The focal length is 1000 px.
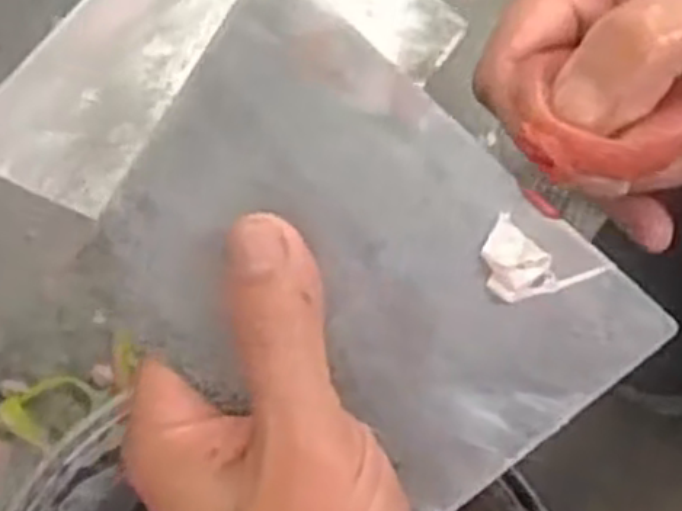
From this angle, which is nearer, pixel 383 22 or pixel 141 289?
pixel 141 289

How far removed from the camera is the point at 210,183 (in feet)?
0.840

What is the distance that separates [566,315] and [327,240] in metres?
0.066

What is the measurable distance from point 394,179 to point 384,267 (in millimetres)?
23

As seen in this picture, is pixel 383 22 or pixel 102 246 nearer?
pixel 102 246

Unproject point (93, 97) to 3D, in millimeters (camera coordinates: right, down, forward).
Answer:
(-71, -45, 289)

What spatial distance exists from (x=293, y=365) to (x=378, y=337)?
33 millimetres

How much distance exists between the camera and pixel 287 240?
24.9 cm

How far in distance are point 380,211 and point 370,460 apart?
6.7 cm

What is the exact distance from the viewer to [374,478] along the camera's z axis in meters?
0.228

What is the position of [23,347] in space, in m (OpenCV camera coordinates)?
(-0.259, 0.076, 0.809)

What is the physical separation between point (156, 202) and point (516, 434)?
11.1 centimetres

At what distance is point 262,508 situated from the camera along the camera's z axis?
8.67 inches

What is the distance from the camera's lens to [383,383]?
258mm

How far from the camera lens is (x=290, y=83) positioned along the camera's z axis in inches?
10.28

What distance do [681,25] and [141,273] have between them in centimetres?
14.8

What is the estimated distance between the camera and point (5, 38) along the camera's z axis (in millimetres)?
893

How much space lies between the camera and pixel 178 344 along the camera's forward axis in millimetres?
255

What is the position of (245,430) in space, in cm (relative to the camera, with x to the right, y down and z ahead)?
(-2.4, 4.3, 24.4)

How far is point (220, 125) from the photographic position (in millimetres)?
258
